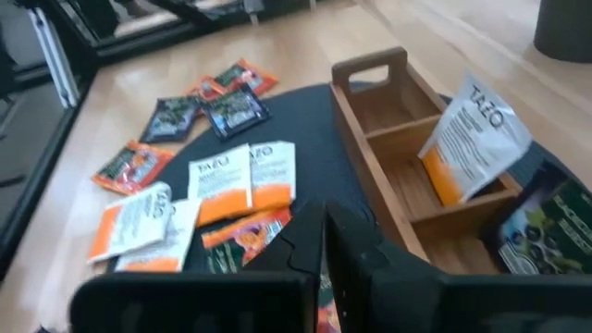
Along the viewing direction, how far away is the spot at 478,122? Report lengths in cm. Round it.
19

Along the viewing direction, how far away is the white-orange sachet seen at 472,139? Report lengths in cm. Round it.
20

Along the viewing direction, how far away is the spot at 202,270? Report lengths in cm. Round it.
24

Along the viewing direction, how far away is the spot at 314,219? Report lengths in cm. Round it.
9

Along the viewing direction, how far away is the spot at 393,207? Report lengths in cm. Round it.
19

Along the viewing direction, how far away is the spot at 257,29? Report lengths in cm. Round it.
52

